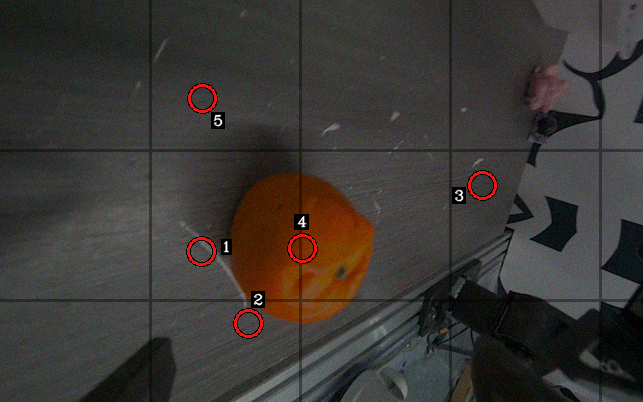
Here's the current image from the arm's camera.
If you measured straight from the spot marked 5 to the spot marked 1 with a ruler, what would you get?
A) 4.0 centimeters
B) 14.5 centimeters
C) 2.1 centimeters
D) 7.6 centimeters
D

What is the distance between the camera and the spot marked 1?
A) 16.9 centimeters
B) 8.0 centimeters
A

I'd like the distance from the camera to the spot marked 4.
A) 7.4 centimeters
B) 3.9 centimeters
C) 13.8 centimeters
C

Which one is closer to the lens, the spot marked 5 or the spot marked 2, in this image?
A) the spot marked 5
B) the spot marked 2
A

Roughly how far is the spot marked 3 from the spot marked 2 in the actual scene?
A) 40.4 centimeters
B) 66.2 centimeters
A

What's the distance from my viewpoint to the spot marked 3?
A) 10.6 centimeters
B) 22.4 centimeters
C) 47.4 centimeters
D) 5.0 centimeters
C

